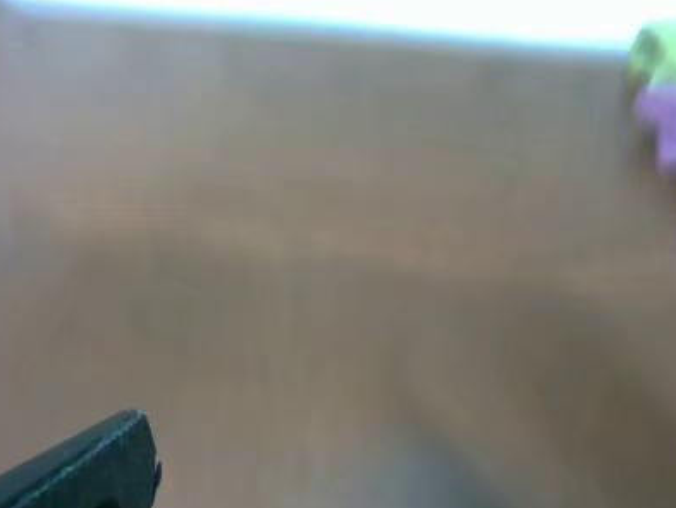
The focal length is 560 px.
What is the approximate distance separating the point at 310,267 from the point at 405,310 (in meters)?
0.065

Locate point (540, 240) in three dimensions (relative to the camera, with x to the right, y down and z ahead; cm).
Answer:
(13.1, -0.9, 34.6)

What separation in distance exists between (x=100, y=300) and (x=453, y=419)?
202mm

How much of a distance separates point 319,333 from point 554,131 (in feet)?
0.889

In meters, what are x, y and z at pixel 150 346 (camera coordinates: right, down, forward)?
(-0.094, 0.047, 0.302)

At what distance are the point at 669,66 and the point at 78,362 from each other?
508 mm

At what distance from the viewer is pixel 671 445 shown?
0.796ft

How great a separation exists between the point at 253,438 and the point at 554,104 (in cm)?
37.7

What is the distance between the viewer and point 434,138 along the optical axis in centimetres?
43.3

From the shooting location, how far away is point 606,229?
0.351 m

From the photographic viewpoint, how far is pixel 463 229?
0.356m

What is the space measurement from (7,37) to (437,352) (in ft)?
1.733

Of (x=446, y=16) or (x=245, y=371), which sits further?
(x=446, y=16)

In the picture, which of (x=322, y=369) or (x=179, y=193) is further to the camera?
(x=179, y=193)

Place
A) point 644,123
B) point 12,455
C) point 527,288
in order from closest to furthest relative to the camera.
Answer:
point 12,455, point 527,288, point 644,123

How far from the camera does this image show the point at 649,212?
0.361 m

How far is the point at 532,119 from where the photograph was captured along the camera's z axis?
45.1 centimetres

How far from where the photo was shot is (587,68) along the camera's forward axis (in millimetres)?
517

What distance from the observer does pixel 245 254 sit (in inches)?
13.73

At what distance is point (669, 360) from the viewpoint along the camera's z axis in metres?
0.276

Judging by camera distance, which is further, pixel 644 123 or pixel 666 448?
pixel 644 123

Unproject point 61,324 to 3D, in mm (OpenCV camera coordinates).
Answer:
(-144, 37, 315)

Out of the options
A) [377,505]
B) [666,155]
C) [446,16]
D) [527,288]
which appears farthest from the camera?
[446,16]
